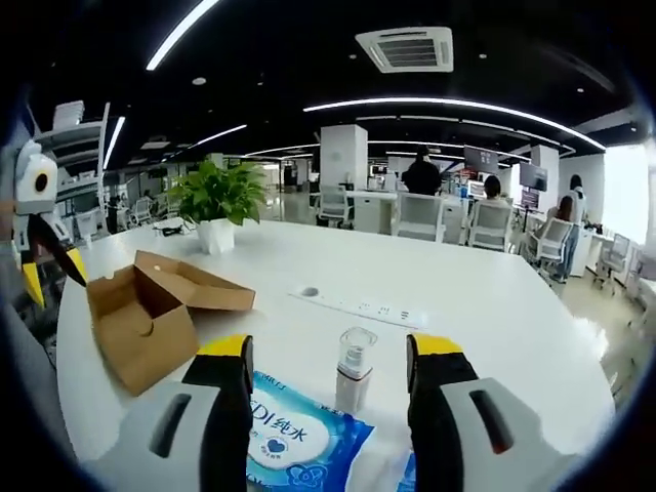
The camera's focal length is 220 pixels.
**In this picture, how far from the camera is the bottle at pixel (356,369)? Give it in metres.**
Approx. 0.167m

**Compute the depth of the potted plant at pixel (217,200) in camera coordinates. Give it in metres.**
Approx. 0.636m

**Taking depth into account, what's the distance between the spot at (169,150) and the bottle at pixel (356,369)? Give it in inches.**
Approx. 301.3in

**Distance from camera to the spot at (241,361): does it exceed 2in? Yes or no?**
Yes

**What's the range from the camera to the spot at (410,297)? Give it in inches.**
Approx. 17.9in

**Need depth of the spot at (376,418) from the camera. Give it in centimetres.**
Approx. 18.6cm

